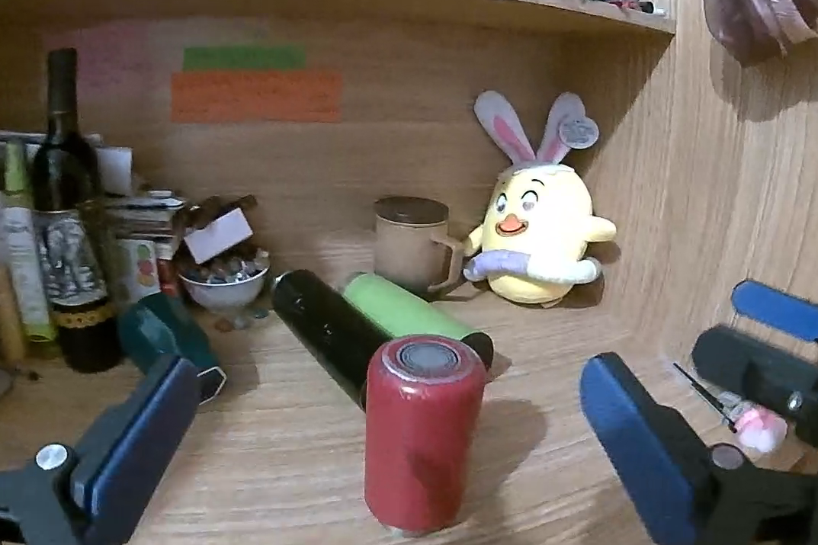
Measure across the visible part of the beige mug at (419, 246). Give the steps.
Actual size ≈ 10.8 cm
Opposite edges: (374, 246), (463, 246)
Apparent size = 463 − 374 = 89 px
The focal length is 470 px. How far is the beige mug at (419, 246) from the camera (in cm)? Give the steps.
Distance = focal length × actual size ÷ apparent size = 470 × 10.8 ÷ 89 = 57.0 cm
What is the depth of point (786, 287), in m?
0.312
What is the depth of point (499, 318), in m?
0.549
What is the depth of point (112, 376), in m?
0.372
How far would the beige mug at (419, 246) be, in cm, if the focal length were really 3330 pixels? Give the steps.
Distance = focal length × actual size ÷ apparent size = 3330 × 10.8 ÷ 89 = 404.1 cm
